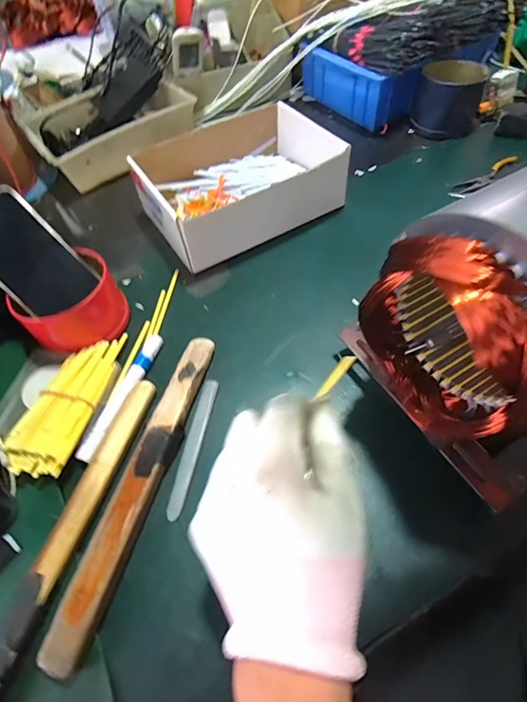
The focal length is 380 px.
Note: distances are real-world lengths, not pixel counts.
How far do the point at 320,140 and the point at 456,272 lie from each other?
395mm

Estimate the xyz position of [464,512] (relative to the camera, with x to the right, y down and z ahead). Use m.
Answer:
(0.167, 0.134, 0.318)

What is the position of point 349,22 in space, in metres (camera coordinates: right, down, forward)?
(0.141, -0.538, 0.626)

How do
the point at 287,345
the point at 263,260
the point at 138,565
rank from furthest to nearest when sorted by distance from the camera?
the point at 263,260 > the point at 287,345 > the point at 138,565

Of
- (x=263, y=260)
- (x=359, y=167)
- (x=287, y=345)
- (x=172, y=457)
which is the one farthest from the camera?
(x=359, y=167)

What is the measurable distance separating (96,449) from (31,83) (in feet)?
2.167

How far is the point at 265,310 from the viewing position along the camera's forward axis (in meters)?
0.436

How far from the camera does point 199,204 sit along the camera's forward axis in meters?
0.532

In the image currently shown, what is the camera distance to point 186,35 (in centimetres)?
58.3

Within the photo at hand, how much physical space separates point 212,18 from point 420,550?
82.9cm

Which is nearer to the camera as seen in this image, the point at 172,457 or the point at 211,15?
the point at 172,457

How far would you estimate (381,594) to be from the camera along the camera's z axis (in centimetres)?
28.0

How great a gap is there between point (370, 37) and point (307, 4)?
0.414ft

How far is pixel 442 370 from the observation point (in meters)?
0.297

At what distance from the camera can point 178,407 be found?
354mm

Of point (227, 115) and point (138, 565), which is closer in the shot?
point (138, 565)

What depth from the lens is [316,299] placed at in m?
0.438

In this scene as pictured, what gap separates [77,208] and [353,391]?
495 millimetres

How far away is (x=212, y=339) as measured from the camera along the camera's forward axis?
16.31 inches

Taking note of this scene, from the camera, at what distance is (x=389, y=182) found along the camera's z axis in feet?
1.853

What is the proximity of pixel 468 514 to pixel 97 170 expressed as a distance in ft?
2.130

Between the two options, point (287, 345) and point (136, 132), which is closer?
point (287, 345)

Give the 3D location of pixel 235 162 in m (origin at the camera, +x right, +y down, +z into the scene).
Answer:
(-0.042, -0.284, 0.576)
